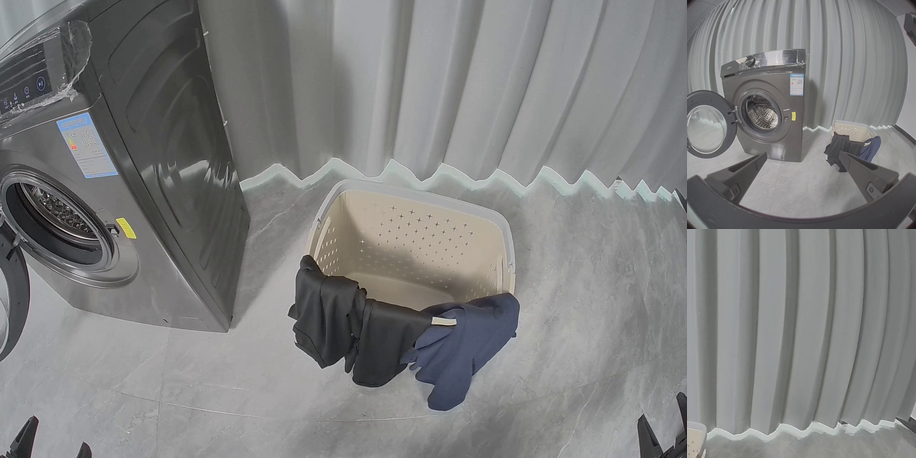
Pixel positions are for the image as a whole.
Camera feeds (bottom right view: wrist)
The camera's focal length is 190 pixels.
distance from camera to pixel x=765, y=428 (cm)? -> Roughly 105.3 cm from the viewpoint.
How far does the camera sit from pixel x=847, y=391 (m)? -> About 1.282 m.
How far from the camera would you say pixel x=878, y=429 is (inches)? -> Pixel x=878, y=429 sits about 56.2 in away.
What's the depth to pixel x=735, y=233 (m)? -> Roughly 0.872 m from the viewpoint.
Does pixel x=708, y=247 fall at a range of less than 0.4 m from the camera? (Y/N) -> N
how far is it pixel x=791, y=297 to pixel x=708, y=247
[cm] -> 48.1 cm or so.
